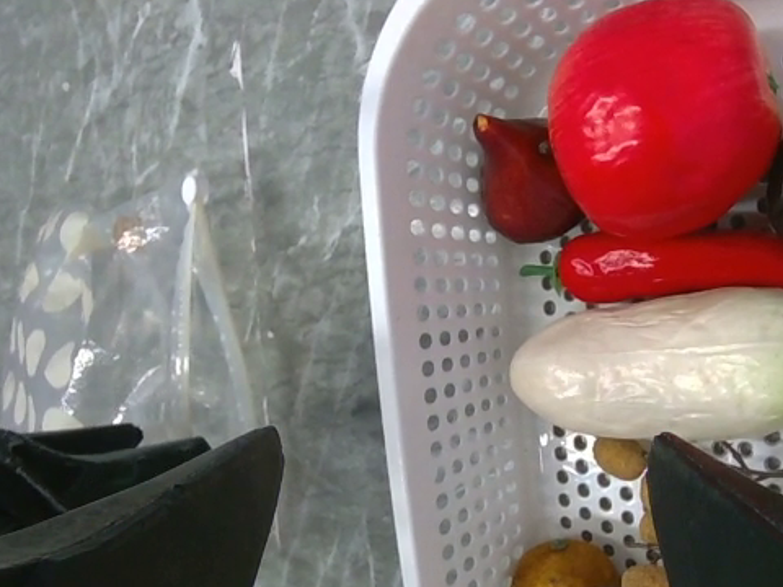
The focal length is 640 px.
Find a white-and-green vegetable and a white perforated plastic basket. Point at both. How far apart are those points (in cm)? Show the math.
White-and-green vegetable: at (682, 367), depth ≈ 22.9 cm
White perforated plastic basket: at (377, 224), depth ≈ 24.7 cm
Difference across the image ≈ 12.5 cm
Depth difference = 24.7 - 22.9 = 1.8 cm
Straight-line distance = √(difference across the image² + depth difference²) = √(12.5² + 1.8²) = 12.6 cm
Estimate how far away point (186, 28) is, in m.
0.396
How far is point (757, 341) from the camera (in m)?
0.216
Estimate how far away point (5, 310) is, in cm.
55.3
